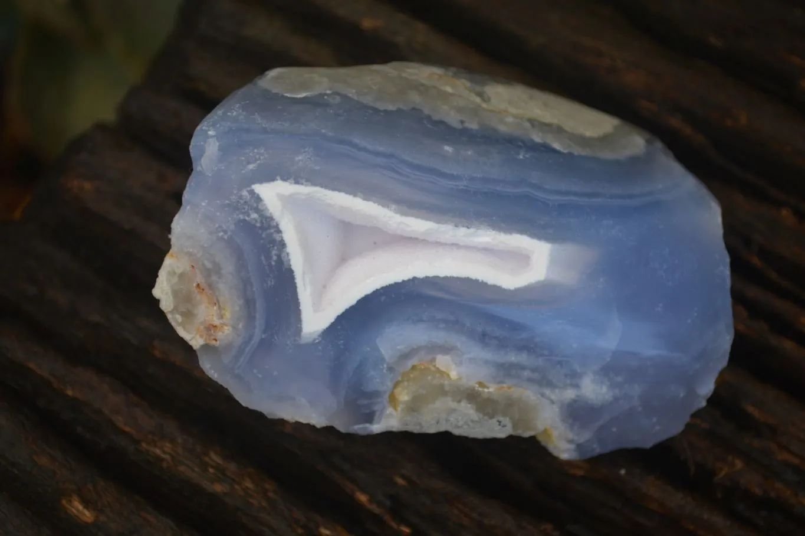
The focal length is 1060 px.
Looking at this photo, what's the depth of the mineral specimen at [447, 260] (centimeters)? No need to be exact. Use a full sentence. The mineral specimen at [447, 260] lies at roughly 13 centimeters from the camera.
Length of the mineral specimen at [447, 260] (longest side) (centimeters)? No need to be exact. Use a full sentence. Measured along its longest side, the mineral specimen at [447, 260] is about 7 centimeters.
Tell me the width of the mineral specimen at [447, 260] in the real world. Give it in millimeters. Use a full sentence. The mineral specimen at [447, 260] measures 43 millimeters across.
